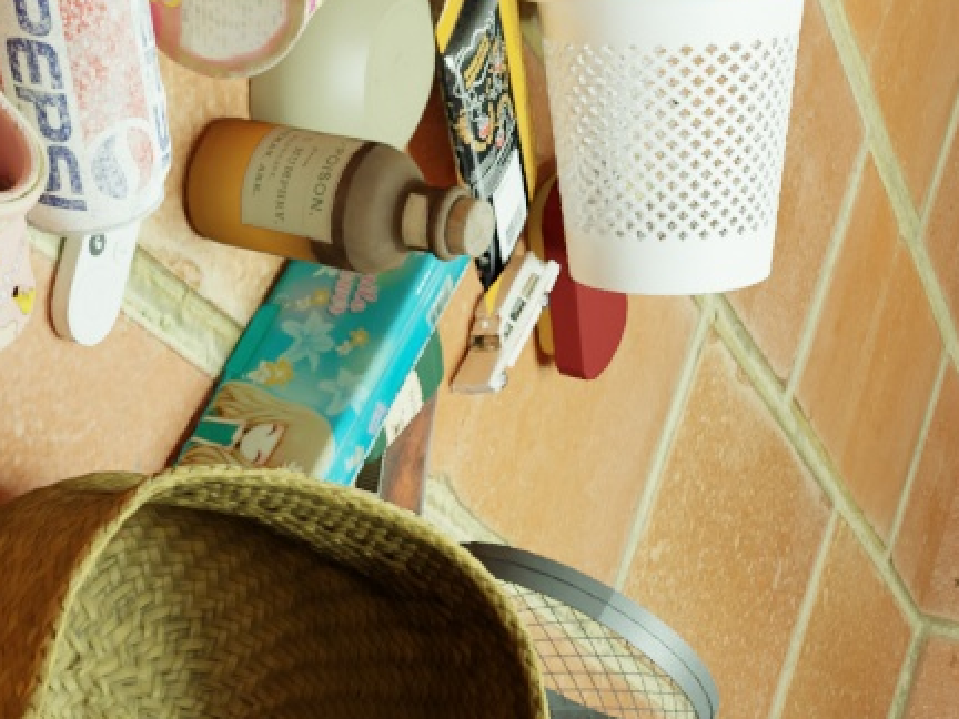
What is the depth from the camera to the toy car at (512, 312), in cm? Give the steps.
Edge pixels: (537, 252), (470, 394)
Physical size parallel to the image plane ~ 10.8 cm
Size in pixels = sqrt((537 - 470)**2 + (394 - 252)**2) = 157 px
Focal length ~ 2040 px
Depth = focal length * physical size / size in pixels = 2040 * 10.8 / 157 = 140.3 cm
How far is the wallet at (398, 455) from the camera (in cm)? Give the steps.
Edge pixels: (430, 396), (413, 512)
Physical size parallel to the image plane ~ 7.6 cm
Size in pixels = sqrt((430 - 413)**2 + (512 - 396)**2) = 117 px
Depth = focal length * physical size / size in pixels = 2040 * 7.6 / 117 = 132.5 cm
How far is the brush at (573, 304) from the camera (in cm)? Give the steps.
Edge pixels: (553, 177), (570, 377)
Physical size parallel to the image plane ~ 14.7 cm
Size in pixels = sqrt((570 - 553)**2 + (377 - 177)**2) = 201 px
Depth = focal length * physical size / size in pixels = 2040 * 14.7 / 201 = 149.2 cm
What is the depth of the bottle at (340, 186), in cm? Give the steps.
Edge pixels: (188, 167), (494, 231)
Physical size parallel to the image plane ~ 16.0 cm
Size in pixels = sqrt((494 - 188)**2 + (231 - 167)**2) = 313 px
Depth = focal length * physical size / size in pixels = 2040 * 16.0 / 313 = 104.3 cm
